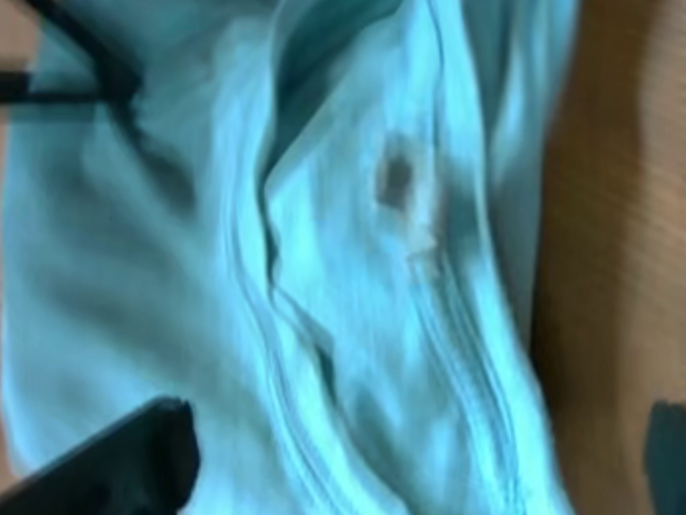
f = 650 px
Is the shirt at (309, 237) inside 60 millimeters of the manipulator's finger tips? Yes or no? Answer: no
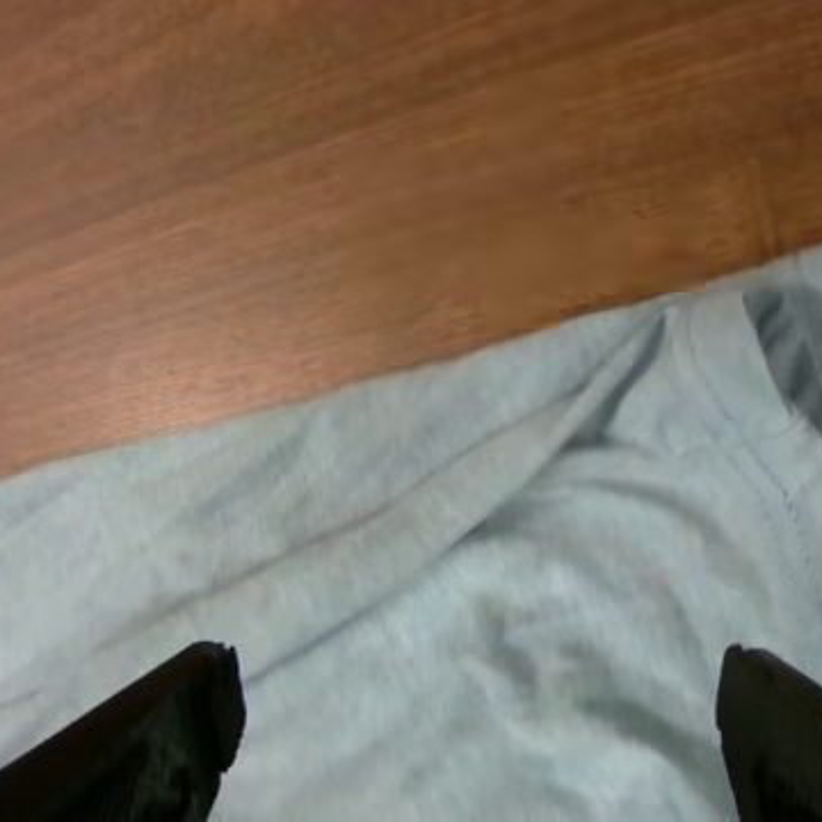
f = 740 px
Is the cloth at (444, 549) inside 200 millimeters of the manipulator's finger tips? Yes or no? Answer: yes
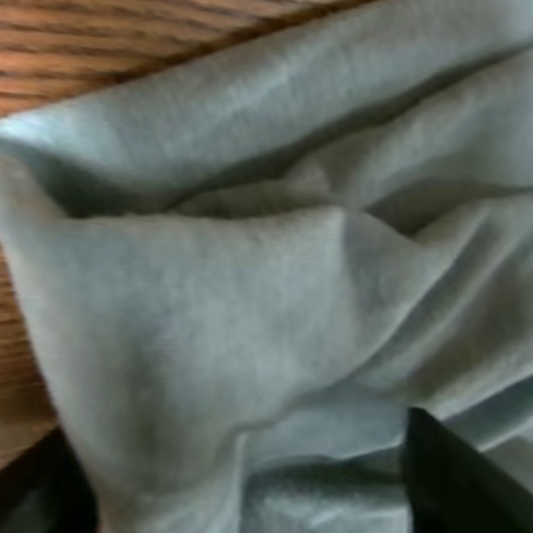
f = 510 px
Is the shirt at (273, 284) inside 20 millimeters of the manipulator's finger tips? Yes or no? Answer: no
